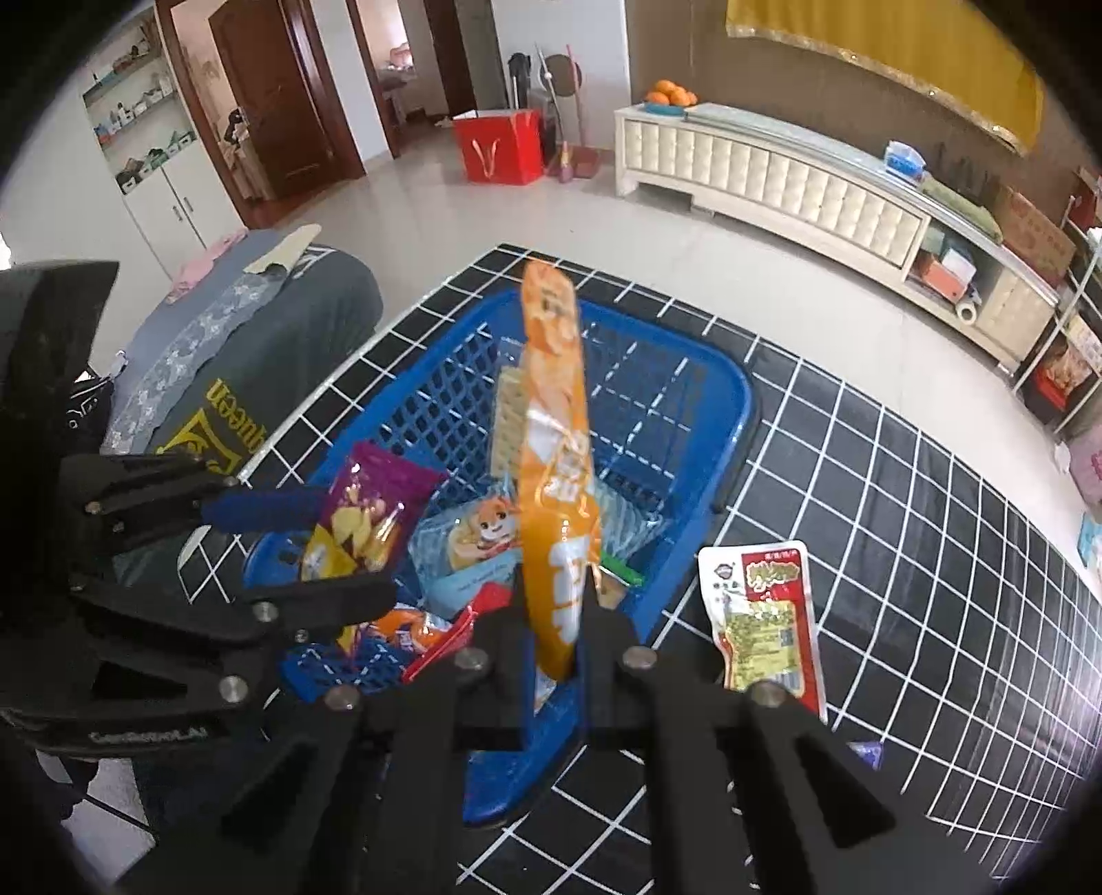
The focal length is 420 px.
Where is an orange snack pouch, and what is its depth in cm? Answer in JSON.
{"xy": [560, 527], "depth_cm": 8.5}
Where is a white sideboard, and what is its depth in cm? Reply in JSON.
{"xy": [775, 175], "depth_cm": 98.5}
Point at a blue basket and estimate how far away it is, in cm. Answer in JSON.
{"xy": [671, 405], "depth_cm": 25.8}
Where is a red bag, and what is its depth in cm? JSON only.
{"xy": [499, 144], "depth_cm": 139.8}
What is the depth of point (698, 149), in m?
1.073
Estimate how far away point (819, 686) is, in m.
0.208
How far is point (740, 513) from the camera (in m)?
0.293
